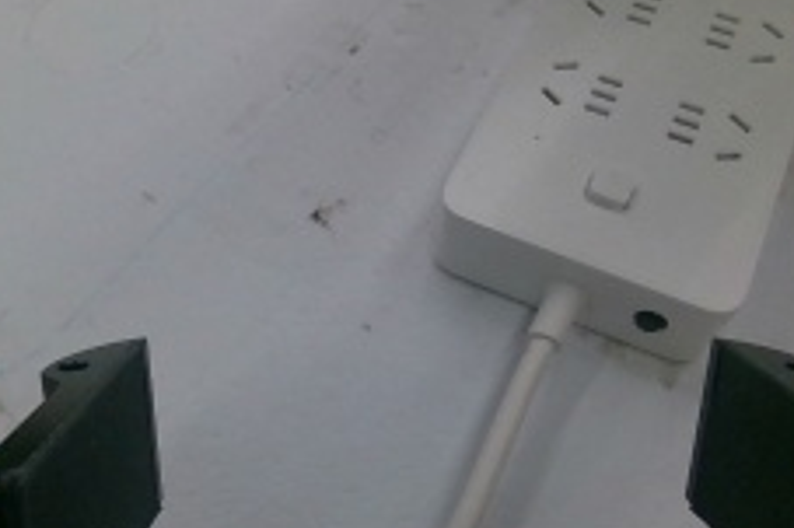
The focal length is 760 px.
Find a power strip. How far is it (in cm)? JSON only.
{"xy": [617, 176], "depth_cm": 21.2}
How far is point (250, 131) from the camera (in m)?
0.264
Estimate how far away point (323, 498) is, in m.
0.209
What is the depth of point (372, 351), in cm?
22.7
